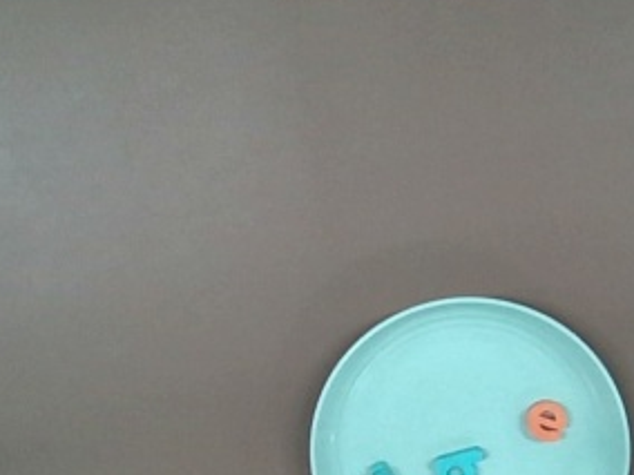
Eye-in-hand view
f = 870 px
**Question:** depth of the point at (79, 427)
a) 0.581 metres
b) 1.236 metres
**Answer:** a)

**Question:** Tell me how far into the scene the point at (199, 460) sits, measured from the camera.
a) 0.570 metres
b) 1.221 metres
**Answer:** a)

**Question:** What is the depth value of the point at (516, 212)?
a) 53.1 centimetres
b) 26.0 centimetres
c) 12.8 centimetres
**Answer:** a)

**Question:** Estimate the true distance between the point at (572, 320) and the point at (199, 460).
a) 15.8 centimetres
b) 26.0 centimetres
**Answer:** b)

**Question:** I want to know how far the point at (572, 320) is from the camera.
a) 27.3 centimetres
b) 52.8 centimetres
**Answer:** b)

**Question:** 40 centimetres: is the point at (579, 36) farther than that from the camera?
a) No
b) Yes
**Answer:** b)

